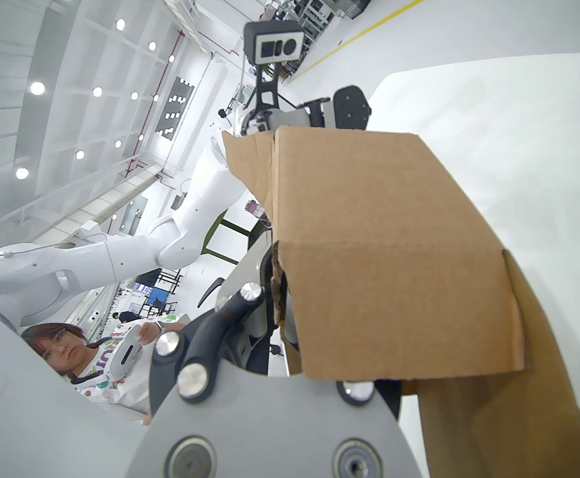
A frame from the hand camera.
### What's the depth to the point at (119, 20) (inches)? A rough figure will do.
approx. 138in

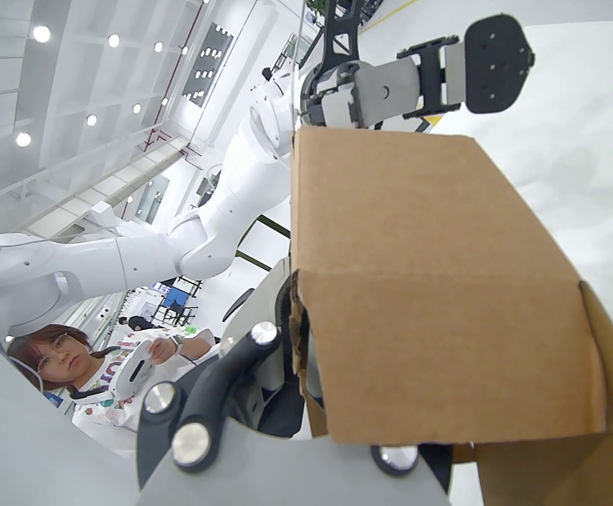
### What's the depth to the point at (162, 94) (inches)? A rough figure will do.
approx. 234in

